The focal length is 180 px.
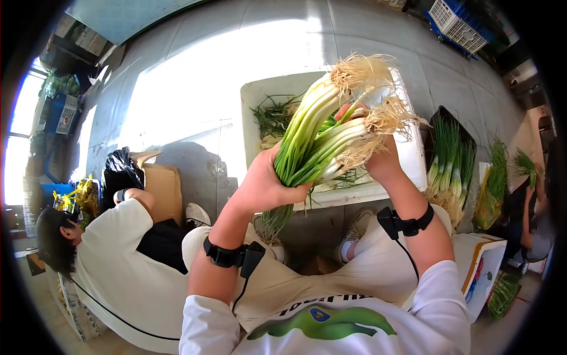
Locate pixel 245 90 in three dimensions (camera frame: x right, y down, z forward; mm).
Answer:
(-126, -308, 536)

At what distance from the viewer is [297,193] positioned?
0.777ft

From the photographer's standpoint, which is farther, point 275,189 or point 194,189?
point 194,189

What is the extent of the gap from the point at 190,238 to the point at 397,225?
17.64 inches

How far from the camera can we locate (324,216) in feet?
2.574

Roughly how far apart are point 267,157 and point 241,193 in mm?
65

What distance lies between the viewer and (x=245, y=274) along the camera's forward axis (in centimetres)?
30.1

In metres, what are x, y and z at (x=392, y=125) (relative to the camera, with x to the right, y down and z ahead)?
(0.102, -0.055, 0.142)

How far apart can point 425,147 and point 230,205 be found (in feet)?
3.160

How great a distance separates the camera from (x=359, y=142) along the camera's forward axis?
0.191 meters

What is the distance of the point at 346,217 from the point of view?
0.772 m

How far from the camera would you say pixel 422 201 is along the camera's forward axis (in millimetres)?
232

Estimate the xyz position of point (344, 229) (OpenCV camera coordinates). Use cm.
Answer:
(27.5, 20.6, 77.5)

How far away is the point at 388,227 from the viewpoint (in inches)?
12.33

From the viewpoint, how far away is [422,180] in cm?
45.4

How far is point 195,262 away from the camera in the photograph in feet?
0.908

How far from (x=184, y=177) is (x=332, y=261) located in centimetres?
83.7

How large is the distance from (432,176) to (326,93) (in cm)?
75.3

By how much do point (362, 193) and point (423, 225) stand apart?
0.240 meters
